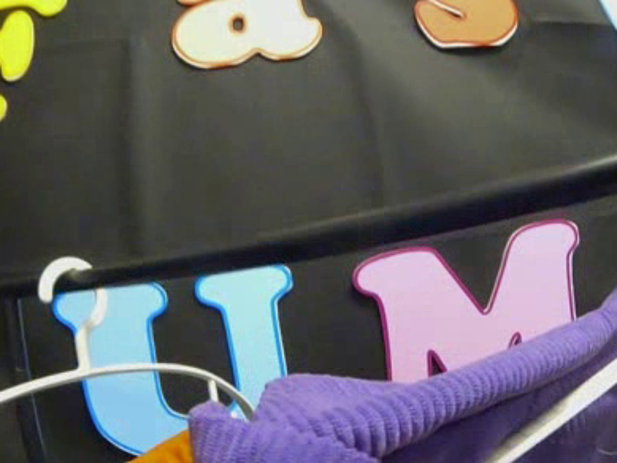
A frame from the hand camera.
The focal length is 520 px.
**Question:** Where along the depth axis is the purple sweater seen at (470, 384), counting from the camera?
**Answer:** 4.4 inches

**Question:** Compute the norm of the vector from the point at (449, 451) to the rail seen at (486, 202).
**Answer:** 4.6 inches

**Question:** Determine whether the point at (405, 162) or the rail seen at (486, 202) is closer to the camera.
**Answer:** the rail seen at (486, 202)

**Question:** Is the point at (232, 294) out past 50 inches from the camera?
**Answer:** no

